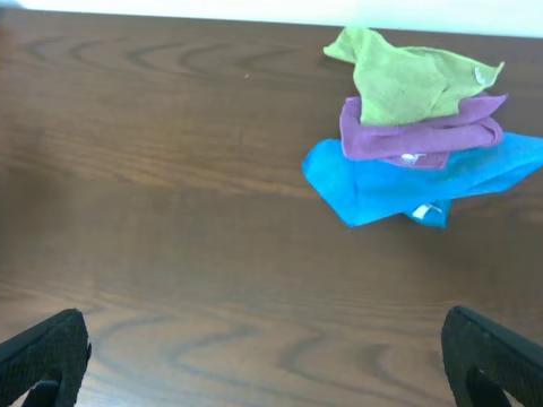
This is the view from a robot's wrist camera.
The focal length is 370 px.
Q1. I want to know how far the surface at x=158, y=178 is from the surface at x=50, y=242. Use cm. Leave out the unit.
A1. 17.2

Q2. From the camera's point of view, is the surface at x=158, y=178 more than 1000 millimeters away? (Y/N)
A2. N.

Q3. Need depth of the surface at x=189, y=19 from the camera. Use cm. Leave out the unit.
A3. 66.7

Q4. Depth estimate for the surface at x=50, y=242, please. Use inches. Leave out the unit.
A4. 19.5

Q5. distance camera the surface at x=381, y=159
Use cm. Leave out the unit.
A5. 50.6

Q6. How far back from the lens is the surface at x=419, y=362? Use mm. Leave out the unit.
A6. 432

